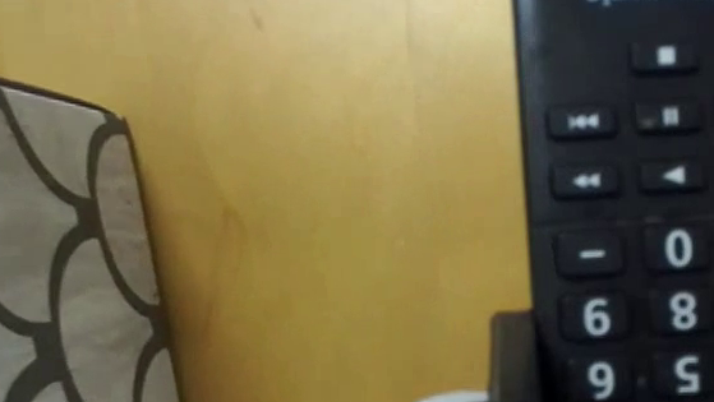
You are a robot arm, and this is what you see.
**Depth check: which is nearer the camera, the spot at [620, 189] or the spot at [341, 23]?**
the spot at [620, 189]

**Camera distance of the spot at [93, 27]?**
262 millimeters

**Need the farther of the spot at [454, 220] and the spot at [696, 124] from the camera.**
the spot at [454, 220]

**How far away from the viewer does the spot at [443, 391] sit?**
237 millimeters

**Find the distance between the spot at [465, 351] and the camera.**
236 millimeters

